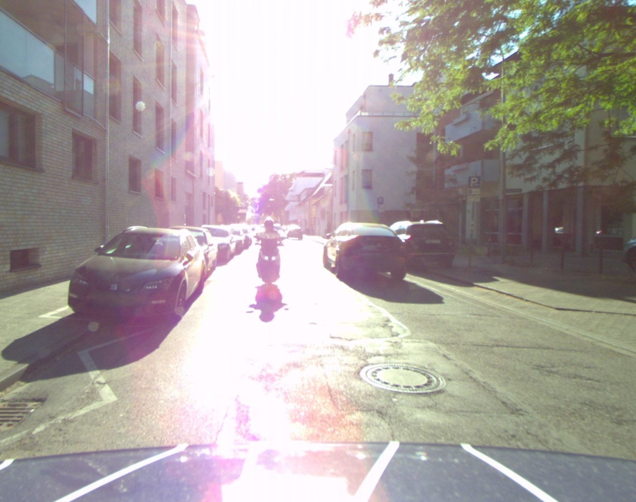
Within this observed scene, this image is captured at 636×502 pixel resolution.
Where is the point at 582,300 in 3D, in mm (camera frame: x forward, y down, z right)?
(10668, 1129, 5943)

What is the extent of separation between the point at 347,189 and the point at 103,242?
27.4 m

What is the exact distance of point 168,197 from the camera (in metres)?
18.6

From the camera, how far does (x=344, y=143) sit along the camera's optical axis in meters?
37.5

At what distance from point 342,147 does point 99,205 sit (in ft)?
98.3

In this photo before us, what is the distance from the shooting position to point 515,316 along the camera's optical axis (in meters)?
9.15

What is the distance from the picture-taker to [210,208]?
107 feet

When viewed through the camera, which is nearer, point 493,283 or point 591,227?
point 493,283

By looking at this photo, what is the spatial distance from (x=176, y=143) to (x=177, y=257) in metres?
14.4

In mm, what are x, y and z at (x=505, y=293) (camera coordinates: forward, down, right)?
(11603, 1071, 4679)

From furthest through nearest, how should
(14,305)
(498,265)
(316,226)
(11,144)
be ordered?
1. (316,226)
2. (498,265)
3. (11,144)
4. (14,305)

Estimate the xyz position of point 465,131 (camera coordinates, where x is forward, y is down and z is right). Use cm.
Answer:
(2519, -697, 819)

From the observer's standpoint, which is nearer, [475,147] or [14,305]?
[14,305]

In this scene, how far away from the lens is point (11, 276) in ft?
25.0

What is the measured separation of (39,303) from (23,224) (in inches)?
70.2

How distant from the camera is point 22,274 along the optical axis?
798cm

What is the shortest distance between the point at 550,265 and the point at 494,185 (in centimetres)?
647

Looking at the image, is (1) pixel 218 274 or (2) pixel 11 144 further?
(1) pixel 218 274

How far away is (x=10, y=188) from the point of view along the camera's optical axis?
284 inches

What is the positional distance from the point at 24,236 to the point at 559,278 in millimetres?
15140

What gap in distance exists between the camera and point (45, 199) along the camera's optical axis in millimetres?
8410

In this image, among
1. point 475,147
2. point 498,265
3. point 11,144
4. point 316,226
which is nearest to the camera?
point 11,144

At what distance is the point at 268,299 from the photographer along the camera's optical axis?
963 cm
